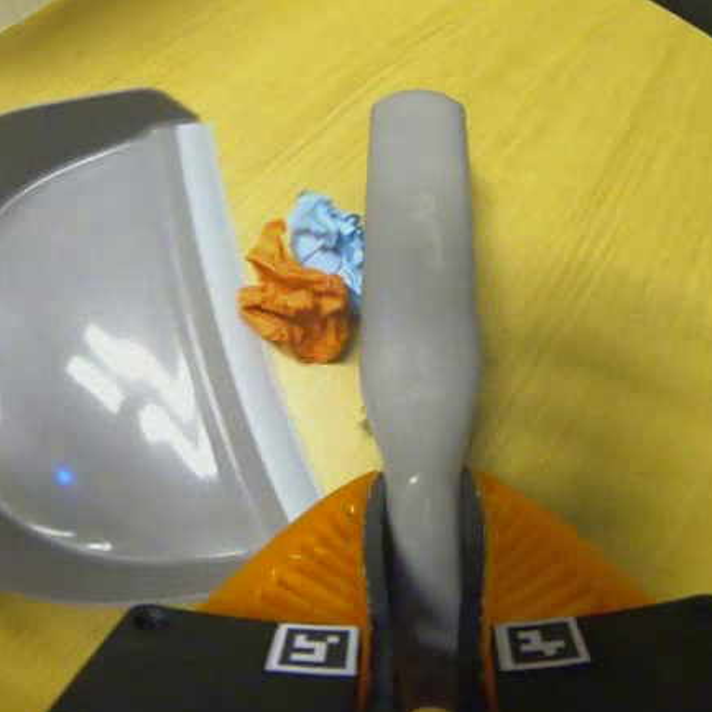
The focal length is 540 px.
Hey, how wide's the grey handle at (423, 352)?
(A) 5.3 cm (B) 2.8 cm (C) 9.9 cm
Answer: B
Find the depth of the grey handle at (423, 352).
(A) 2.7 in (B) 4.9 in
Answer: B
